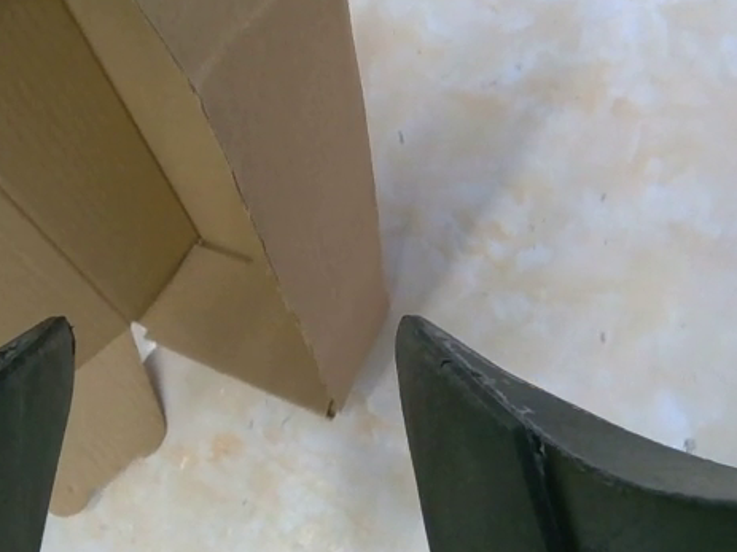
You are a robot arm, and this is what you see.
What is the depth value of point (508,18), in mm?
Approximately 307 millimetres
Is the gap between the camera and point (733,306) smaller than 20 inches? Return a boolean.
True
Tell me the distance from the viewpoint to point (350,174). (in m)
Approximately 0.202 metres
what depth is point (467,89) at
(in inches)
Approximately 11.9 inches
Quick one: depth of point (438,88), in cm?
Approximately 30.5 centimetres
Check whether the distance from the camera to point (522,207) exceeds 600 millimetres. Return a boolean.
False
